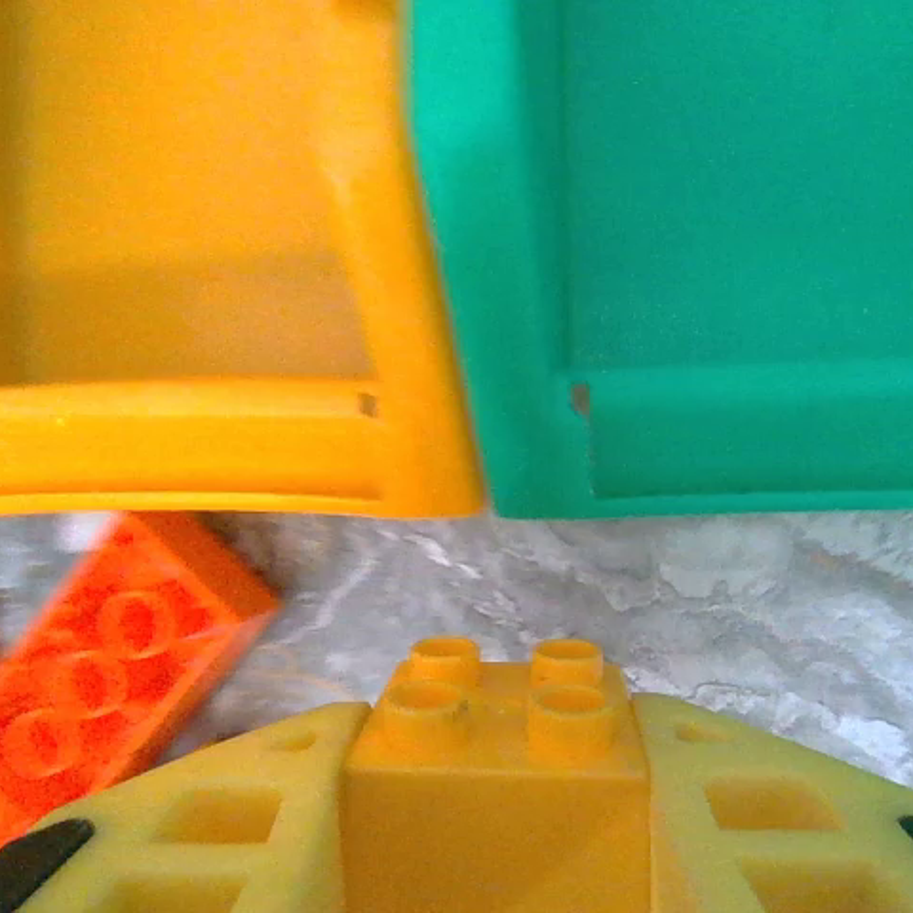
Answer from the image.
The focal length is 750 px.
3.9 cm forward along the gripper axis — would that still leave it short of the yellow-orange bin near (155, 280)?
Options: Yes | No
Yes

Determine the vertical component, in the gripper camera image, of the yellow-orange bin's offset from the gripper's pointing line.
Options: 3.9 cm up | 3.9 cm down
3.9 cm up

How far do the fingertips need to slide left or right to match up with the yellow-orange bin?
Options: 7.2 cm right | 7.2 cm left
7.2 cm left

